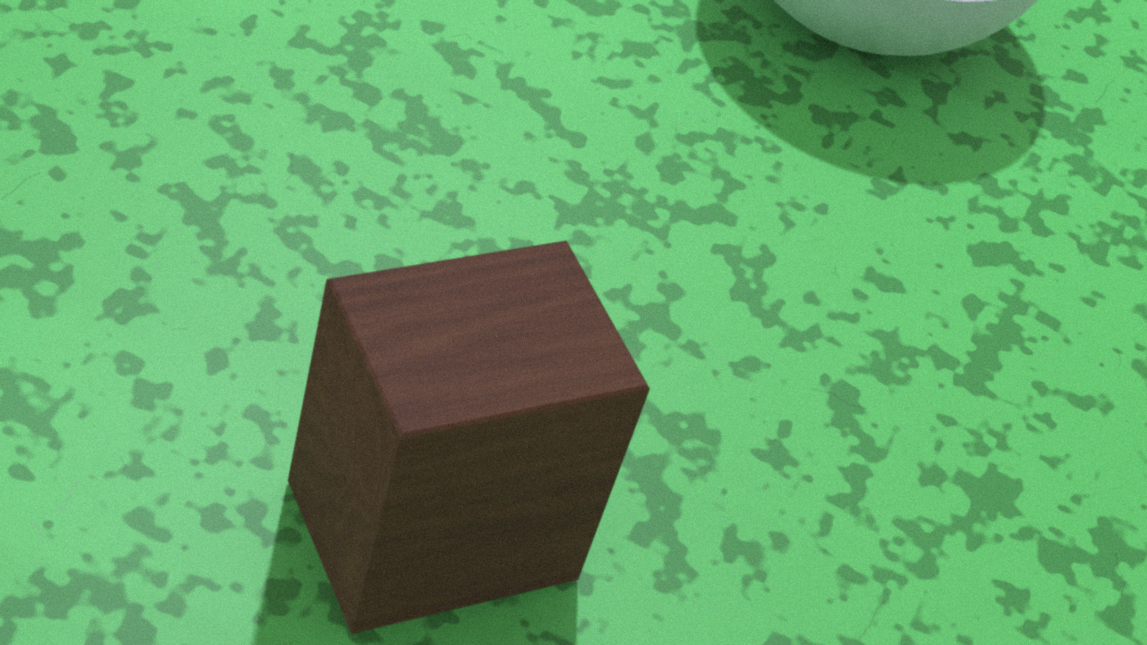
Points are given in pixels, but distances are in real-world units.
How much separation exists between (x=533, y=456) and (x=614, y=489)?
5.7 centimetres

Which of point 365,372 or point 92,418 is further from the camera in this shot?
point 92,418

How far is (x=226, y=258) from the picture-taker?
1.360 ft

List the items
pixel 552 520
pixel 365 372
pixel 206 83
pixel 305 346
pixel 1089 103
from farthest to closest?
pixel 1089 103, pixel 206 83, pixel 305 346, pixel 552 520, pixel 365 372

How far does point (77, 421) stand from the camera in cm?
37.9

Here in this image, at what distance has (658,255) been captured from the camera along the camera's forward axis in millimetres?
442

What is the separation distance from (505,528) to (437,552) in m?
0.012

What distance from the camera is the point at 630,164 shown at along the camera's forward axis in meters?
0.460

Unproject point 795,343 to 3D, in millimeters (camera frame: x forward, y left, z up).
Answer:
(433, -46, -4)

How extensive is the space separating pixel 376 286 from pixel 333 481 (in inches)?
1.45

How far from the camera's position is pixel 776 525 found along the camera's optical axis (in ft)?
1.307

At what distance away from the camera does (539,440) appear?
338 mm

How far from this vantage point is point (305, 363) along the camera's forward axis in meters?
0.400

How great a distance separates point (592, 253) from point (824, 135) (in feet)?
0.247

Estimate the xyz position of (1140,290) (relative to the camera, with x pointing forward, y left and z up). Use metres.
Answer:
(0.469, -0.128, 0.007)

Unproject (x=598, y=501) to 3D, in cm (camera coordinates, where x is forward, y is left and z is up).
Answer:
(36.1, -0.4, -3.1)

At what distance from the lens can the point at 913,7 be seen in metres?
0.470

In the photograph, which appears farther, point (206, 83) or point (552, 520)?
point (206, 83)

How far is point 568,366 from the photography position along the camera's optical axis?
0.339 m

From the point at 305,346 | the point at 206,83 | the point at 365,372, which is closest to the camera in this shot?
the point at 365,372

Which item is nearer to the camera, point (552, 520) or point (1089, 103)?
point (552, 520)

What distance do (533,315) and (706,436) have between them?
0.077 meters
